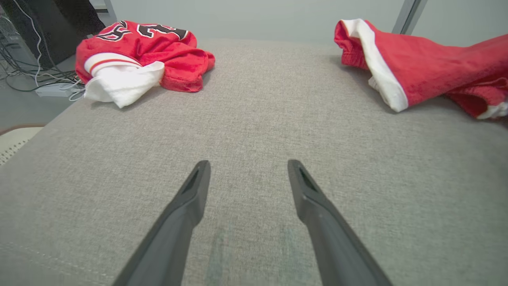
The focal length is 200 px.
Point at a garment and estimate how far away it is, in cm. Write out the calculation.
Position in the image: (140, 56)
Edge pixels: (77, 73), (196, 48)
Size in pixels = sqrt((196 - 77)**2 + (73 - 48)**2) = 122 px
Physical size ~ 17.0 cm
Depth = focal length * physical size / size in pixels = 200 * 17.0 / 122 = 27.9 cm
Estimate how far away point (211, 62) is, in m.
0.285
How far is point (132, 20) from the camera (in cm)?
69.7
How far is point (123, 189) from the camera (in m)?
0.163
